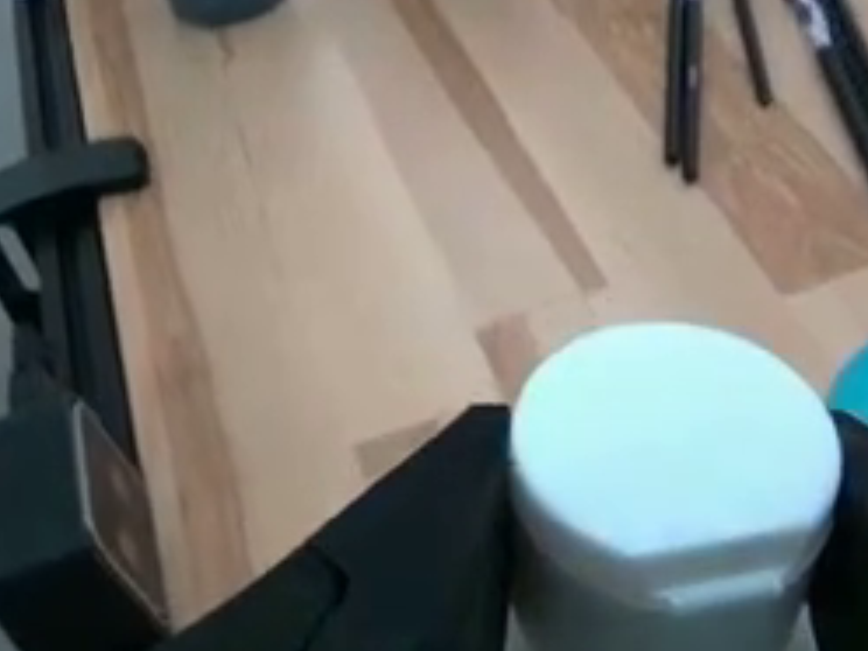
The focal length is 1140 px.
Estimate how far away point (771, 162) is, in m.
0.378
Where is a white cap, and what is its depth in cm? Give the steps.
Position in the image: (677, 460)
Opposite edges: (516, 467), (838, 467)
Apparent size = 838 - 516 = 322 px
Real size ≈ 2.6 cm
Depth = focal length * real size / apparent size = 1140 * 2.6 / 322 = 9.2 cm
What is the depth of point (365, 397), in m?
0.318
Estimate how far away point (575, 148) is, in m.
0.389
